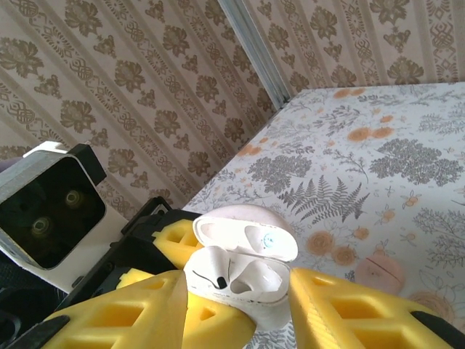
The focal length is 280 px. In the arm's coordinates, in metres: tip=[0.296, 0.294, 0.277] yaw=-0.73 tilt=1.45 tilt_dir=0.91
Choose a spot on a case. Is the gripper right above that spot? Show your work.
Case: pixel (240, 270)
Going straight down, the gripper lands at: (266, 311)
Offset right in the image ≈ -0.005 m
Offset up in the image ≈ 0.014 m
Image right, in the arm's axes = (cos(yaw), sin(yaw)) = (cos(-0.73), sin(-0.73)) = (0.745, -0.667)
Image up, in the arm's axes = (-sin(yaw), cos(yaw)) = (0.667, 0.745)
Move = offset right * image right + offset up * image up = -0.005 * (0.745, -0.667) + 0.014 * (0.667, 0.745) = (0.006, 0.014) m
New position = tip + move = (0.296, 0.294) + (0.006, 0.014) = (0.302, 0.308) m
Distance to move = sqrt(0.006^2 + 0.014^2) = 0.015 m
Lined up (within 0.02 m)? 0.015 < 0.02, so yes
